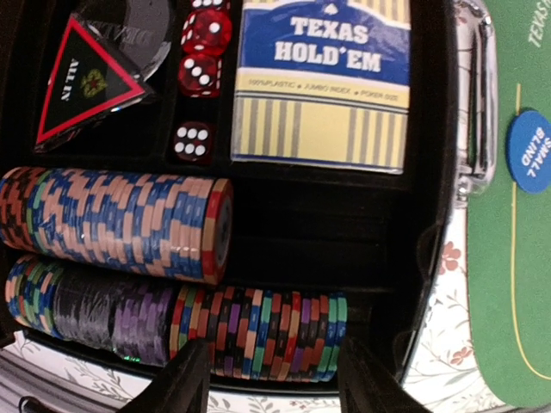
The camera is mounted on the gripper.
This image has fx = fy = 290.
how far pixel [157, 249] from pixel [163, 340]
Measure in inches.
1.5 inches
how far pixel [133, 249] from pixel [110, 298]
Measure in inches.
1.2 inches
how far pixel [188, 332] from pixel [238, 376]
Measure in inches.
1.0 inches
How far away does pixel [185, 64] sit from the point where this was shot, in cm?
10.3 centimeters
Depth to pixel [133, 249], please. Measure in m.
0.090 meters
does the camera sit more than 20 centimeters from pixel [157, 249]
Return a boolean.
False
